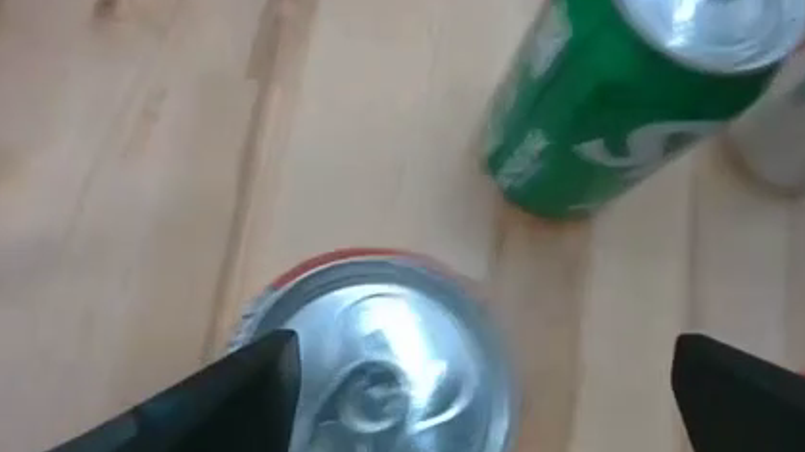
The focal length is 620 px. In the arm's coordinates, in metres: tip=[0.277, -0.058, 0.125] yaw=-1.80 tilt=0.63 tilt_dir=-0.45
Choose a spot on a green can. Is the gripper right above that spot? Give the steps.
Green can: at (671, 22)
Going straight down, the gripper lands at: (471, 365)
Error right in the picture ~ 0.047 m
Error up in the picture ~ 0.079 m
Picture right, in the arm's axes = (cos(yaw), sin(yaw)) = (cos(-1.80), sin(-1.80)) = (-0.227, -0.974)
Picture up, in the arm's axes = (-sin(yaw), cos(yaw)) = (0.974, -0.227)
Move = error right * picture right + error up * picture up = 0.047 * (-0.227, -0.974) + 0.079 * (0.974, -0.227) = (0.066, -0.064) m
Goal = tip + move = (0.277, -0.058) + (0.066, -0.064) = (0.343, -0.122) m
Length of the move = sqrt(0.066**2 + (-0.064)**2) = 0.092 m
Lined up (within 0.02 m)? 0.092 >= 0.02, so no
